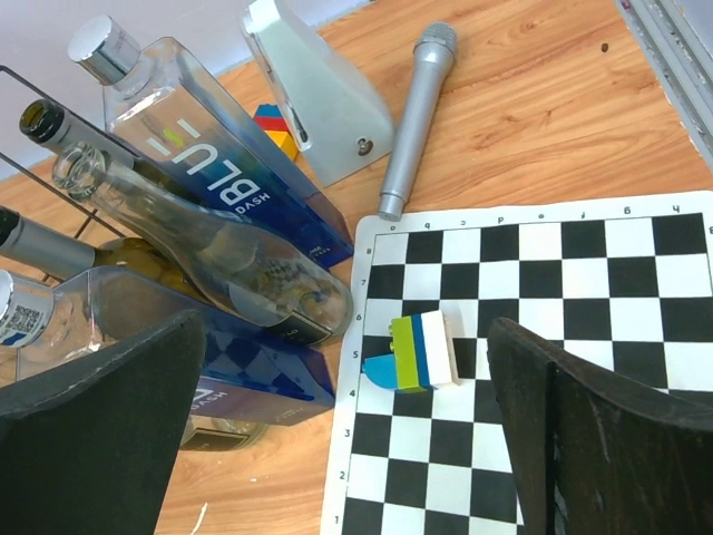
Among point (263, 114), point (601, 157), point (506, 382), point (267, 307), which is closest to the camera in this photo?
point (506, 382)

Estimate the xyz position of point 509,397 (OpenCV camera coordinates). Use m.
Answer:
(0.040, 0.034, 0.125)

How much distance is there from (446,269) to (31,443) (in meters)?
0.420

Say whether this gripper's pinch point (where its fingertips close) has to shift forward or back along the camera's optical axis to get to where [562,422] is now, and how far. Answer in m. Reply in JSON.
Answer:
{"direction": "back", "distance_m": 0.058}

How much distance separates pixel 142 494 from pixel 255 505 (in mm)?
399

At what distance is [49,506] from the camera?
7.8cm

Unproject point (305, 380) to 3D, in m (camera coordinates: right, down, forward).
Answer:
(-0.044, 0.100, 0.424)

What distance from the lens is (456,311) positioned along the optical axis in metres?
0.451

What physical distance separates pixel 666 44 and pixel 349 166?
356 millimetres

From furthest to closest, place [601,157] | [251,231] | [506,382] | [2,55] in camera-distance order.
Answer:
[2,55] → [601,157] → [251,231] → [506,382]

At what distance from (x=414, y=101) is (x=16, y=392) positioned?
1.619 ft

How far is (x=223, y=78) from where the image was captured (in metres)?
0.713

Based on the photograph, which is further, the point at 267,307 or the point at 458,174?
the point at 458,174

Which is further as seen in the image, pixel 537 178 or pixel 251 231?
pixel 537 178

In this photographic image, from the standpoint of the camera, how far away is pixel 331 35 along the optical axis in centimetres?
65.6

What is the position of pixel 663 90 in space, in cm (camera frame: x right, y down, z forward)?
(29.5, -16.9, 44.9)

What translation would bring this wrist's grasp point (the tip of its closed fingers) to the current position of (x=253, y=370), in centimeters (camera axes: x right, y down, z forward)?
(-7.2, 5.9, 20.6)

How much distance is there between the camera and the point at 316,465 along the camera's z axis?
0.453 m

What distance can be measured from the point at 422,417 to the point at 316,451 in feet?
0.359

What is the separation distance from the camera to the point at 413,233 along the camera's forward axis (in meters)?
0.498

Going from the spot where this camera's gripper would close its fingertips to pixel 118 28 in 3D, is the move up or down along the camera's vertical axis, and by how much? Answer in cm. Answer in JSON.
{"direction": "up", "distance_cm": 15.4}

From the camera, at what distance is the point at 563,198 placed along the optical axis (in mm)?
450

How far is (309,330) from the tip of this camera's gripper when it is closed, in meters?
0.299

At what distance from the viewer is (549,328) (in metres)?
0.413

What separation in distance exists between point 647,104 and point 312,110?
0.324m

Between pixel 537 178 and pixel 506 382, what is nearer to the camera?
pixel 506 382

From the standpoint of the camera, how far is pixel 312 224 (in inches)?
17.53
